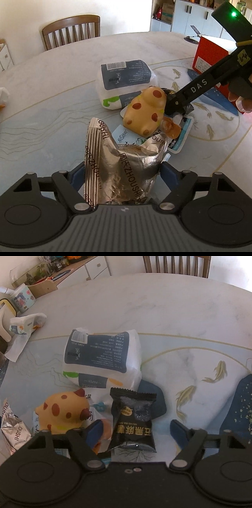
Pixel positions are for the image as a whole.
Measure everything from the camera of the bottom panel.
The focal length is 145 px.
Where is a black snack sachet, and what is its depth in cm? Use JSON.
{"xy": [134, 420], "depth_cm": 14.4}
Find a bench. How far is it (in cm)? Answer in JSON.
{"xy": [179, 314], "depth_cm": 24.8}
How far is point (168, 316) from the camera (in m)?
0.25
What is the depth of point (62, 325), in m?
0.29
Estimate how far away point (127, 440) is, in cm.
13.8
